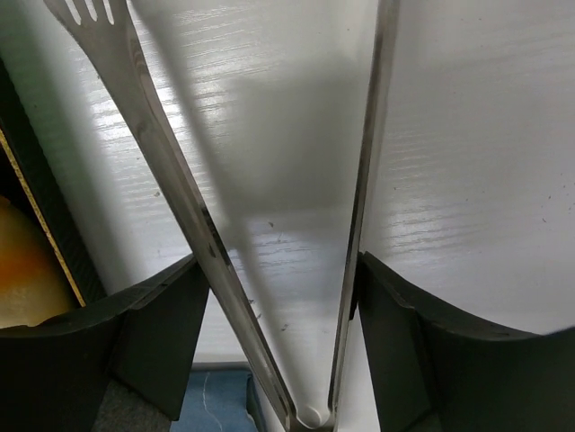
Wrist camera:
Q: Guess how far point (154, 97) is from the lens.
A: Maybe 125 millimetres.
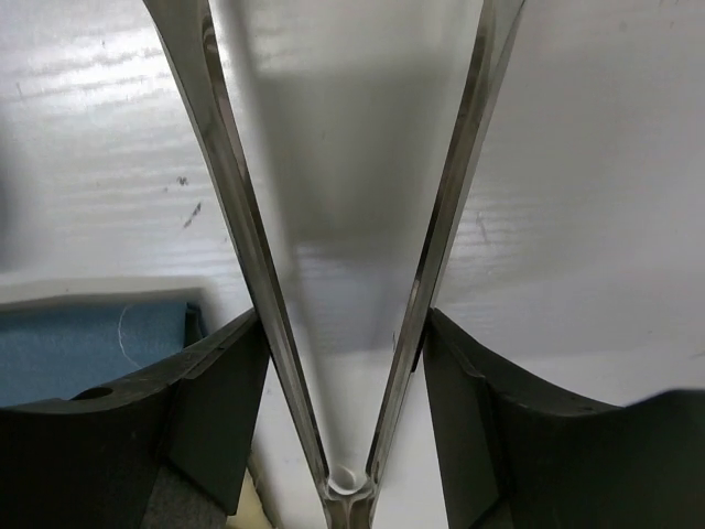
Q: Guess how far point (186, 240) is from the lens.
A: Maybe 140 millimetres.
